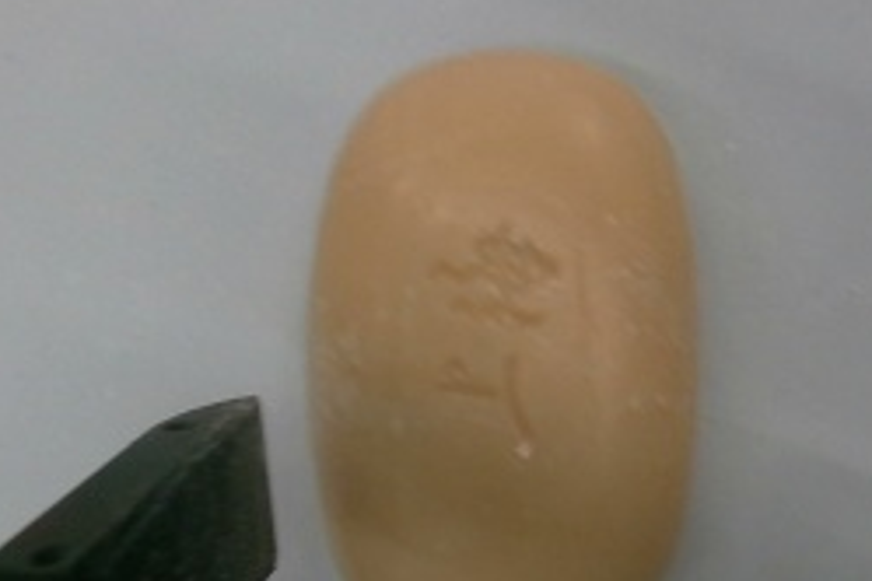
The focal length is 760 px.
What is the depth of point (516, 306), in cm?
10.5
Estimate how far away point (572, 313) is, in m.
0.10
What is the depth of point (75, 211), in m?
0.13
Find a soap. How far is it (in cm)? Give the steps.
Location: (502, 344)
Edges: (309, 355), (695, 355)
Size in pixels = 695 - 309 = 386 px
True size ≈ 5.6 cm
Distance = focal length · true size / size in pixels = 760 · 5.6 / 386 = 11.0 cm
